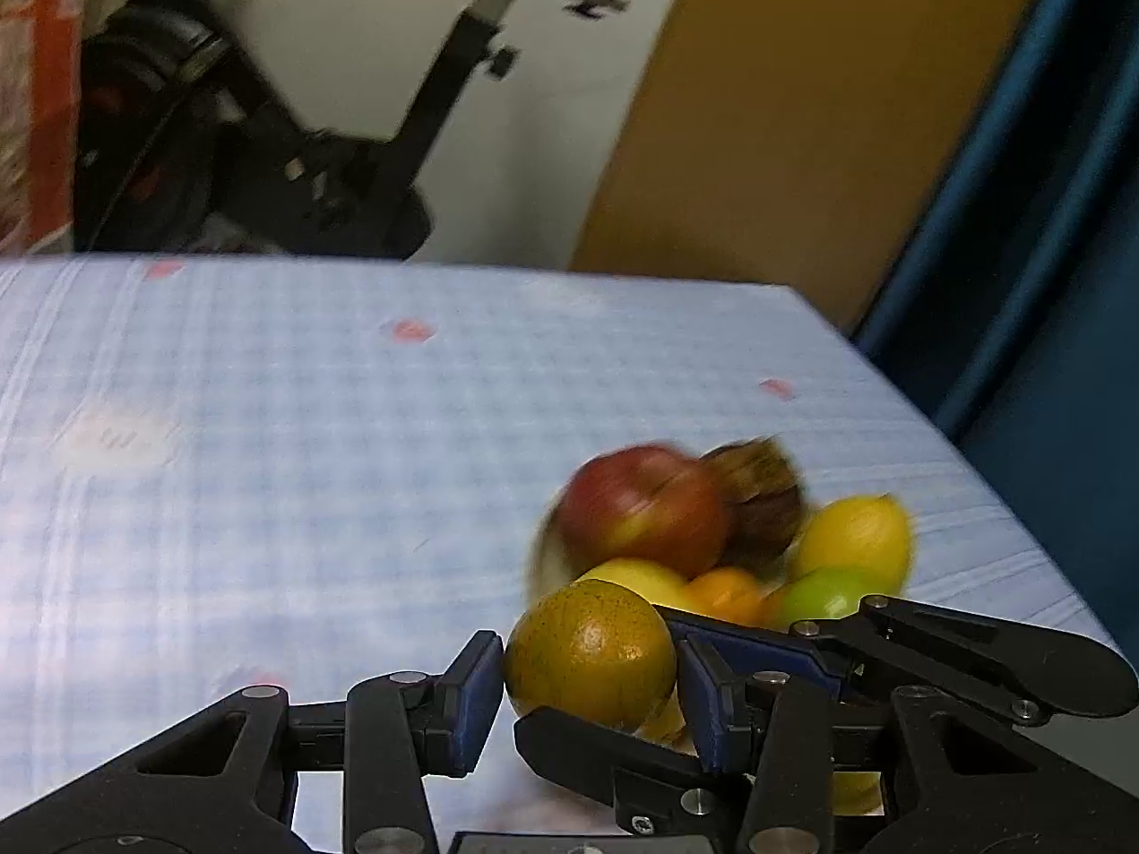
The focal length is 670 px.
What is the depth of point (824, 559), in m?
0.244
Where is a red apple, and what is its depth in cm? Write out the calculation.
Position in the image: (655, 504)
Edge pixels: (559, 502), (730, 515)
Size in pixels = sqrt((730 - 559)**2 + (515 - 502)**2) = 171 px
True size ~ 6.0 cm
Distance = focal length * true size / size in pixels = 670 * 6.0 / 171 = 23.5 cm
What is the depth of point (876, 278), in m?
0.627
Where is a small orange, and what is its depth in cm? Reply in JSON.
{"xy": [730, 593], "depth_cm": 20.9}
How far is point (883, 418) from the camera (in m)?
0.436
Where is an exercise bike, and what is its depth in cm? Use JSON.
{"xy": [187, 136], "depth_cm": 82.3}
